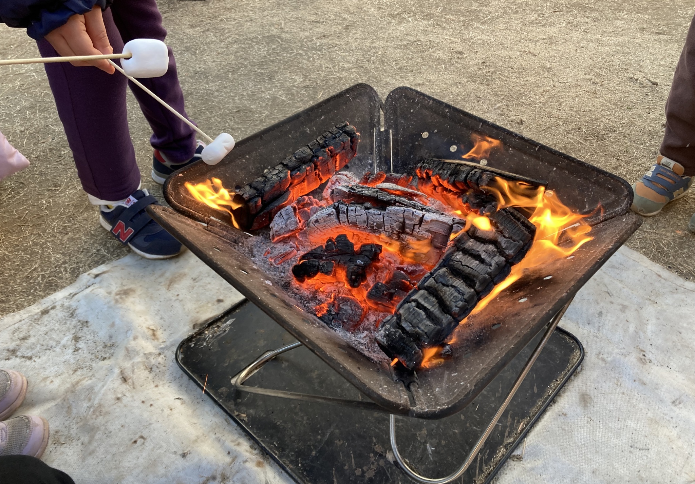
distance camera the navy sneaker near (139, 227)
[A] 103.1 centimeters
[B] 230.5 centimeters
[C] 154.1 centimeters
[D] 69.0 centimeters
[A]
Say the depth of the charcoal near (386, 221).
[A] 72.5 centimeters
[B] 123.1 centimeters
[A]
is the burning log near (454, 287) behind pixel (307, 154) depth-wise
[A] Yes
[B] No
[B]
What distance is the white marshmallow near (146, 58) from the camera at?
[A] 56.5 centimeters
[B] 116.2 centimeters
[A]
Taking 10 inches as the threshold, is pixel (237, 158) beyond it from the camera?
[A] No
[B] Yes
[B]
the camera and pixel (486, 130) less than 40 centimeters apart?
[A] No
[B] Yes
[A]
